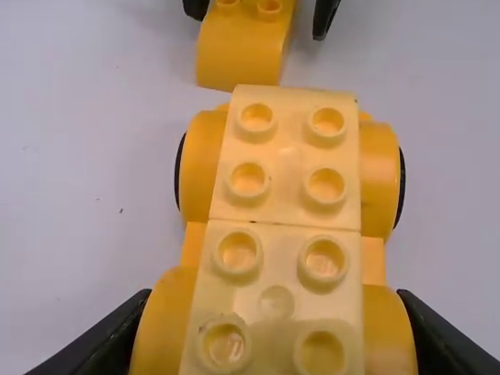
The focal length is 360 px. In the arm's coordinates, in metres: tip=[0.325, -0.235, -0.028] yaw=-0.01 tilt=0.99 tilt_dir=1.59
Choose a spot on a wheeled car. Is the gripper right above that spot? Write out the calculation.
Wheeled car: pixel (282, 163)
Going straight down, the gripper lands at: (269, 311)
Offset right in the picture ≈ 0.005 m
Offset up in the picture ≈ 0.026 m
Picture right, in the arm's axes = (cos(yaw), sin(yaw)) = (cos(-0.01), sin(-0.01)) = (1.000, -0.010)
Picture up, in the arm's axes = (-sin(yaw), cos(yaw)) = (0.010, 1.000)
Move = offset right * picture right + offset up * picture up = 0.005 * (1.000, -0.010) + 0.026 * (0.010, 1.000) = (0.005, 0.026) m
Target = tip + move = (0.325, -0.235) + (0.005, 0.026) = (0.330, -0.209) m
Distance to move = sqrt(0.005^2 + 0.026^2) = 0.026 m
Lined up (within 0.02 m)? 0.026 >= 0.02, so no
